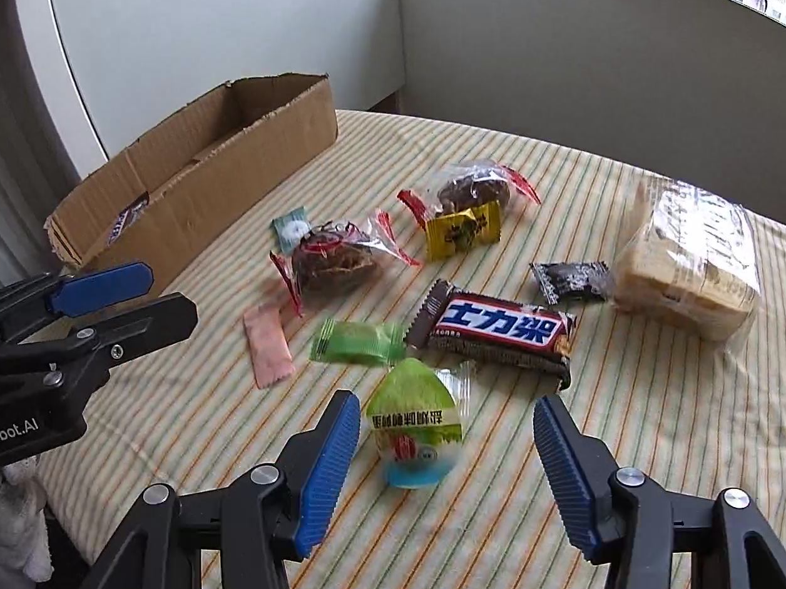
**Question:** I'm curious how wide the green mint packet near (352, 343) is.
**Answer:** 2.1cm

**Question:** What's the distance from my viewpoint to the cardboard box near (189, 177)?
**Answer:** 20.0cm

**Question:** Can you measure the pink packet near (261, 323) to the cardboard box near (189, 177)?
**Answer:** 11.2cm

